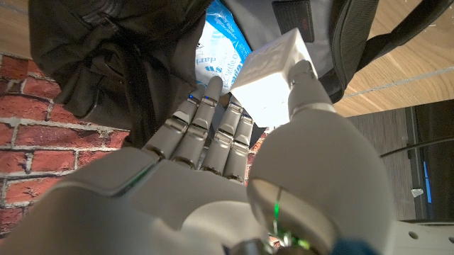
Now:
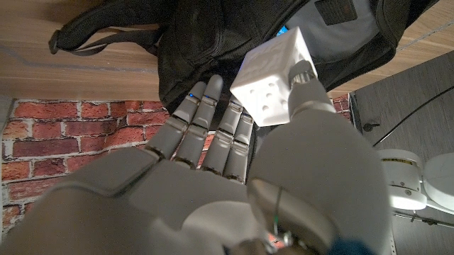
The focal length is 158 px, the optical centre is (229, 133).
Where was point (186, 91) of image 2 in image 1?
[75, 61]
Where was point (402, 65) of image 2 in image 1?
[344, 112]
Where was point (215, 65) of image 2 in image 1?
[115, 32]
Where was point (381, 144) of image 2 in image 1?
hidden
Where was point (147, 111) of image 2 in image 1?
hidden
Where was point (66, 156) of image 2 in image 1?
out of view
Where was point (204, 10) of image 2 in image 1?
out of view
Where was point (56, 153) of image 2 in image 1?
out of view
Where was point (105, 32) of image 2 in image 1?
out of view
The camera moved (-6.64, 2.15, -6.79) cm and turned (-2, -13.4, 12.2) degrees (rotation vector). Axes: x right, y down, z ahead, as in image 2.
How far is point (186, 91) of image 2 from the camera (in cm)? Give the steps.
Same point in image 1: (75, 61)
Lens distortion: small, but non-square pixels can throw off triangulation
Depth by eye ≈ 28.8 cm
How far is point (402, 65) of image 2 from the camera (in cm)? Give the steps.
Same point in image 1: (344, 112)
Lens distortion: small, but non-square pixels can throw off triangulation
Depth by eye ≈ 57.8 cm
